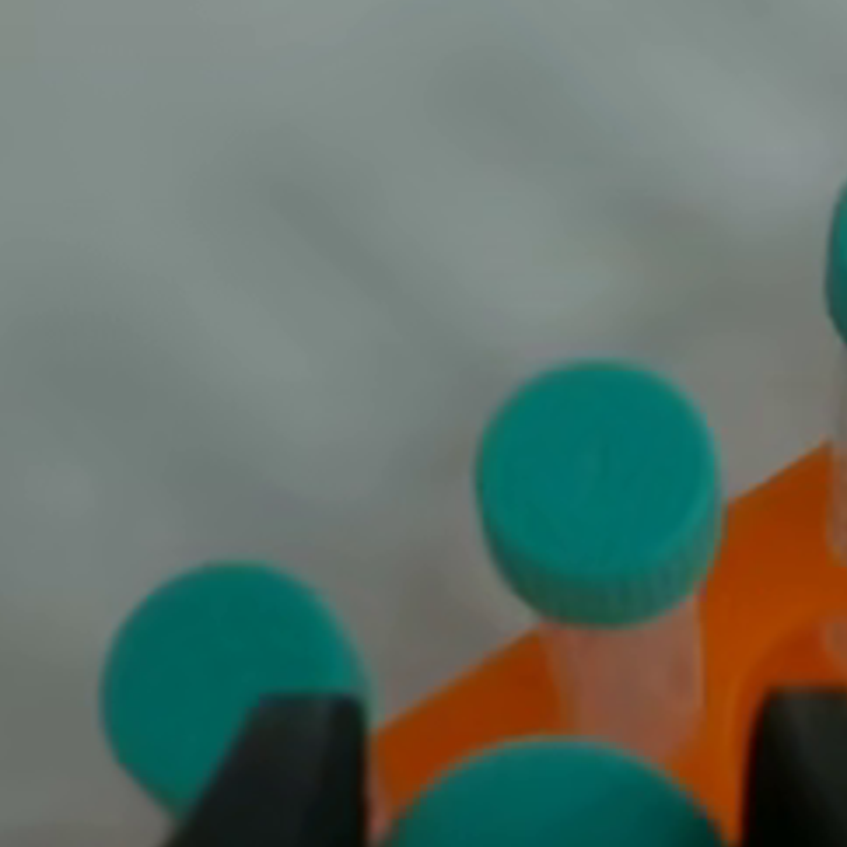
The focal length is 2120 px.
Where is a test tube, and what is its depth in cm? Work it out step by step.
Pixel: (596, 463)
Edge pixels: (495, 561), (708, 561)
Span in the image = 708 − 495 = 213 px
True span ≈ 1.7 cm
Distance from the camera = focal length × true span ÷ span in the image = 2120 × 1.7 ÷ 213 = 16.9 cm
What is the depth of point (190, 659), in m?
0.165
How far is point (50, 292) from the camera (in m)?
0.324
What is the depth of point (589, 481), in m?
0.167
